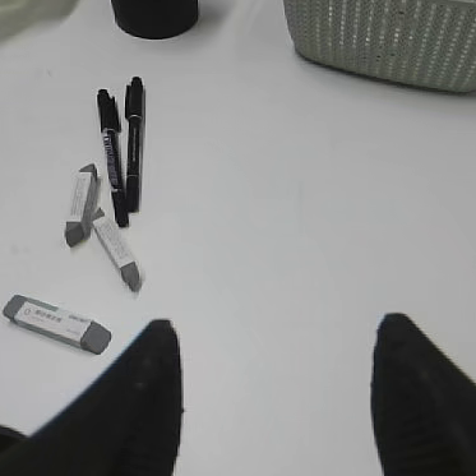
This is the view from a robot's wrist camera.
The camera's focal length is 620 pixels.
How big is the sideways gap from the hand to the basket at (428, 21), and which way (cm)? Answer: 11.4 cm right, more or less.
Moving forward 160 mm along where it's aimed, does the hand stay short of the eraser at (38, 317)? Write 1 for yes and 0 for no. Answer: 1
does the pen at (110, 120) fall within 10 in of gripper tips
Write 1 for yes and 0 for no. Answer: 0
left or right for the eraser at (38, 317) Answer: Left, judging by the image.
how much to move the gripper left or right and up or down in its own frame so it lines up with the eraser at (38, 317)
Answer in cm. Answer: Move 13.7 cm left and 12.0 cm down.
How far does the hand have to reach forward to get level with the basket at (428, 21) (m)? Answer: 0.379 m or so.
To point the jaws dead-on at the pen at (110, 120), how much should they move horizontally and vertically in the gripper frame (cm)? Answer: The gripper should go 12.1 cm left and 4.1 cm down.
